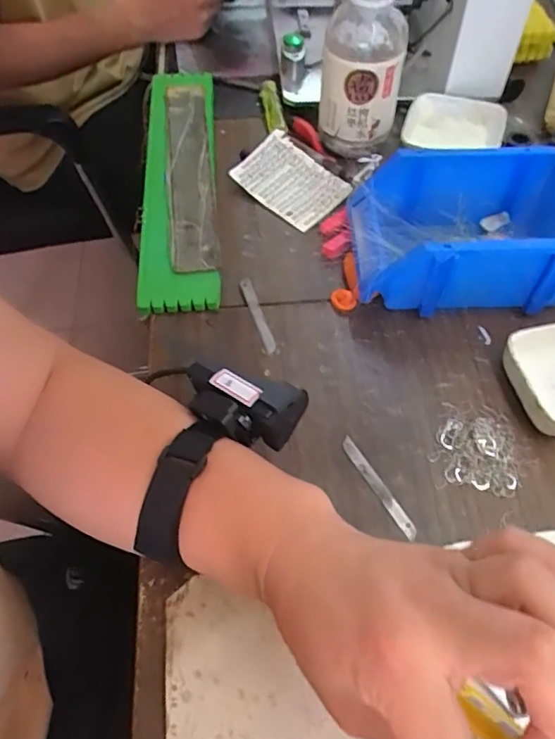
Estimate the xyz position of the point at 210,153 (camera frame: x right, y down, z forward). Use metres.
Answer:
(-0.067, -0.219, 0.555)

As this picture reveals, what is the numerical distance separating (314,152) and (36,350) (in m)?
0.351

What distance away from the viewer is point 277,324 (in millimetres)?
463

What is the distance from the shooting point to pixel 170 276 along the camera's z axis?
464 millimetres

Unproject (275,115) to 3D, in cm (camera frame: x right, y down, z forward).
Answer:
(-0.3, -27.3, 59.1)

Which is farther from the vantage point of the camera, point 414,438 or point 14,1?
point 14,1

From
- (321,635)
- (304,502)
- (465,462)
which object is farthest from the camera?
(465,462)

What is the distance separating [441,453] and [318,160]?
12.62 inches

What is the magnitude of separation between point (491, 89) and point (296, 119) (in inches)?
13.57

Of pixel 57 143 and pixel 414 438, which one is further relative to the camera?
pixel 57 143

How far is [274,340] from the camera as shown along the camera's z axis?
17.68 inches

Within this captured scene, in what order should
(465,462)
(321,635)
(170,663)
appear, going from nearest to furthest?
(321,635) < (170,663) < (465,462)

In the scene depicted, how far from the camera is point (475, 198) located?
1.632ft

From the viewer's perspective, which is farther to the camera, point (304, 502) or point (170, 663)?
point (170, 663)

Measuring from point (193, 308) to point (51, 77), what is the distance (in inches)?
20.60

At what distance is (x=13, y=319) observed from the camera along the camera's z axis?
0.342m

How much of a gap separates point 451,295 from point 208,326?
0.202 m

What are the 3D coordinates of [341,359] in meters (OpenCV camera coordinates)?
(0.051, -0.008, 0.441)

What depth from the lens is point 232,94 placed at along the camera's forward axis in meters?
0.644

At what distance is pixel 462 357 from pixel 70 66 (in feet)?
2.183

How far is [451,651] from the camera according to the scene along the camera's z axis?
0.649 ft

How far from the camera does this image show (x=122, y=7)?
2.319ft

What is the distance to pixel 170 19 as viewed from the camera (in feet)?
2.226
